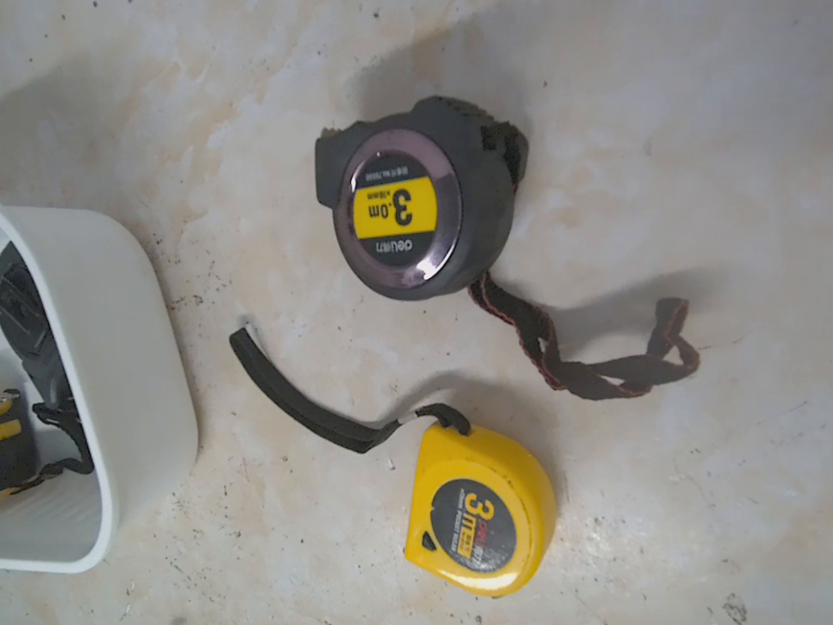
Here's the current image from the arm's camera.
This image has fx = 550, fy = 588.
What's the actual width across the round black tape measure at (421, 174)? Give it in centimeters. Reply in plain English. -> A gripper closing on the round black tape measure at (421, 174) needs an opening of about 6.9 cm.
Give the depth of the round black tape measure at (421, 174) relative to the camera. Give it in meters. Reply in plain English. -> The z-distance from the camera to the round black tape measure at (421, 174) is 0.172 m.
